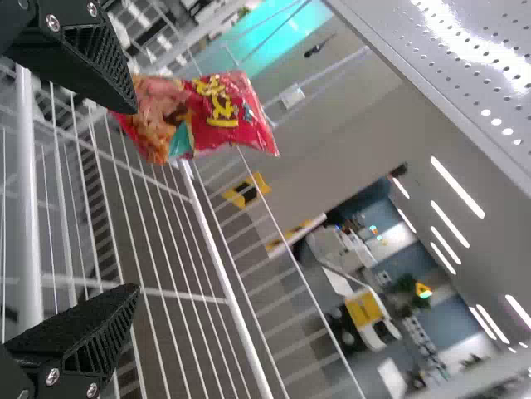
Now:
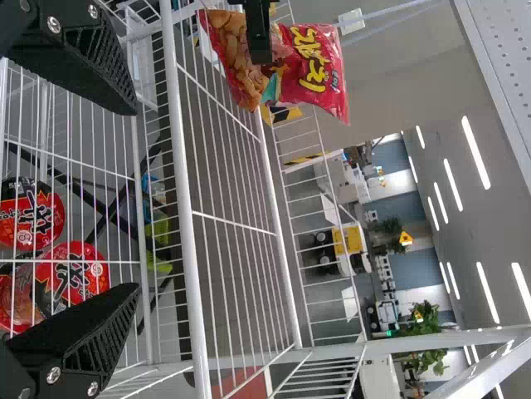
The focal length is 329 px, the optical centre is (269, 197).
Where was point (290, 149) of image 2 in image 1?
[273, 227]
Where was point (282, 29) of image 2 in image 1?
[184, 83]
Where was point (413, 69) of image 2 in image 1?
[361, 119]
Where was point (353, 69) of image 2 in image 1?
[305, 134]
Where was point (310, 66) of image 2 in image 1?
[214, 102]
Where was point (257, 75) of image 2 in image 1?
[159, 124]
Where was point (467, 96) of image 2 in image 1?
[422, 132]
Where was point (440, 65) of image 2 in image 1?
[384, 110]
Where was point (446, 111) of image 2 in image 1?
[409, 151]
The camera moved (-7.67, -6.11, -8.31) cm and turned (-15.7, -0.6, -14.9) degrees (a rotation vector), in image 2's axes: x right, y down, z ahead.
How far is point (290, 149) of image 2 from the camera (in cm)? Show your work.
Match in image 1: (273, 227)
Lens distortion: small
With the camera's turn undone = (273, 227) rotated by (15.7, 0.6, 14.9) degrees = (280, 138)
Disparity in y = 138 - 149 = -11 px
Pixels from centre = 138 - 197 = -59 px
Depth = (focal length · move down - pixels from centre · move ahead) / disparity = (329 · (-6.11) - (-59) · (-8.31)) / (-11) = (-2010.19 - 490.29) / (-11) = -2500.48 / (-11) = 227.3 cm
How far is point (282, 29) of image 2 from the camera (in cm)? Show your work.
Match in image 1: (184, 83)
Lens distortion: small
With the camera's turn undone = (184, 83) rotated by (15.7, 0.6, 14.9) degrees = (224, -52)
Disparity in y = -52 - 29 = -81 px
Pixels from centre = -52 - 197 = -249 px
Depth = (focal length · move down - pixels from centre · move ahead) / disparity = (329 · (-6.11) - (-249) · (-8.31)) / (-81) = (-2010.19 - 2069.19) / (-81) = -4079.38 / (-81) = 50.4 cm
